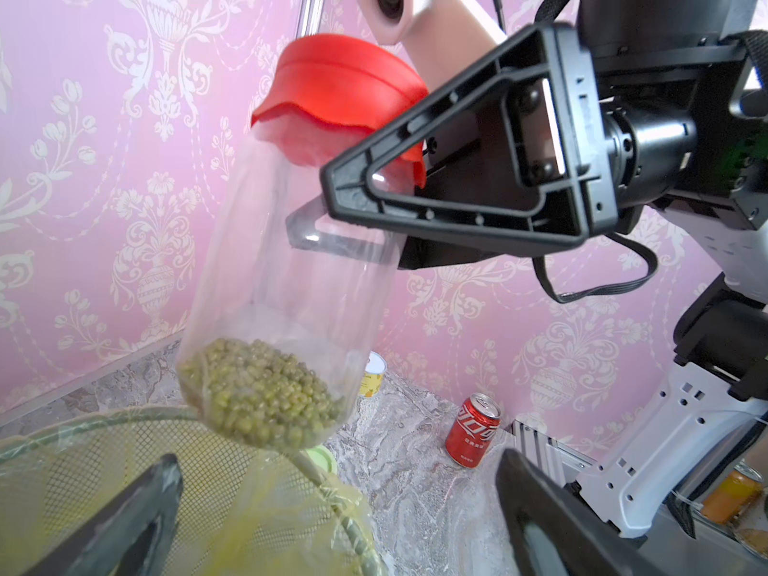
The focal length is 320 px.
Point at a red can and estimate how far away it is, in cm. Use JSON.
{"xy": [476, 423], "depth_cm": 55.4}
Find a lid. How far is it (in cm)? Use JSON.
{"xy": [352, 85], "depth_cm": 10.5}
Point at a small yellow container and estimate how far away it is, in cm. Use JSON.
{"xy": [378, 373], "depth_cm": 67.1}
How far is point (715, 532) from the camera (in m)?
0.599
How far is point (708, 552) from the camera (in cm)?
55.6
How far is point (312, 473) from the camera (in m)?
0.203
